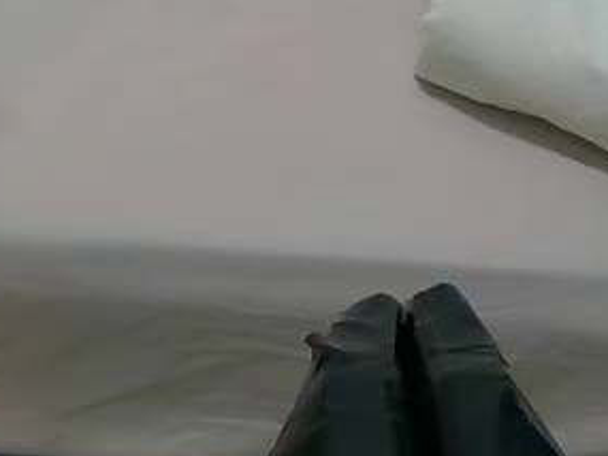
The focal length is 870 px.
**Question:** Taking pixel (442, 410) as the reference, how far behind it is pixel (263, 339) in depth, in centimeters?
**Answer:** 51.8 centimetres

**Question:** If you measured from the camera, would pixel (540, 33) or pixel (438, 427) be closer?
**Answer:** Pixel (438, 427)

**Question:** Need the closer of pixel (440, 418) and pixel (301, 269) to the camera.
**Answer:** Pixel (440, 418)

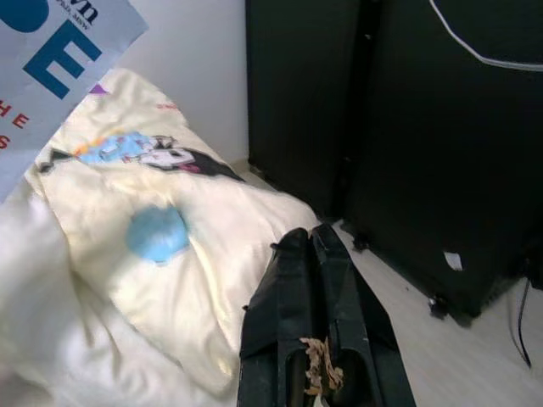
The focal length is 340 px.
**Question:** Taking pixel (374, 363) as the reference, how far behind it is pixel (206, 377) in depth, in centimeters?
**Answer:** 23.2 centimetres

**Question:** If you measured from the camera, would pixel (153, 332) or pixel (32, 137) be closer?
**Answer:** Pixel (32, 137)

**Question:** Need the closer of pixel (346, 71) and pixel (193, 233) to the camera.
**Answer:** Pixel (193, 233)

